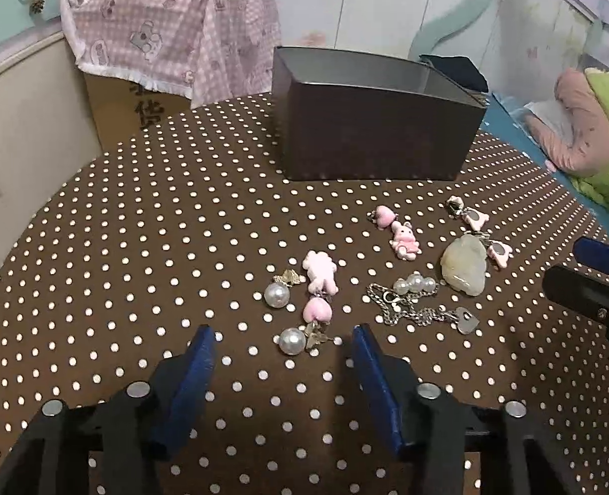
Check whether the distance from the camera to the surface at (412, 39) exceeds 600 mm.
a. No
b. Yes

b.

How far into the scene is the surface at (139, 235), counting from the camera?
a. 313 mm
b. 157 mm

b.

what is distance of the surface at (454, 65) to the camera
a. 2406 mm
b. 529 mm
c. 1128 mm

c.

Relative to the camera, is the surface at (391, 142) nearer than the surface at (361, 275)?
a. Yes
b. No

b.

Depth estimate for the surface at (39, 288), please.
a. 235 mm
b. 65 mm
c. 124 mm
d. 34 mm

c.

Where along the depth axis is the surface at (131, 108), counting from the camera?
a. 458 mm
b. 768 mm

b.

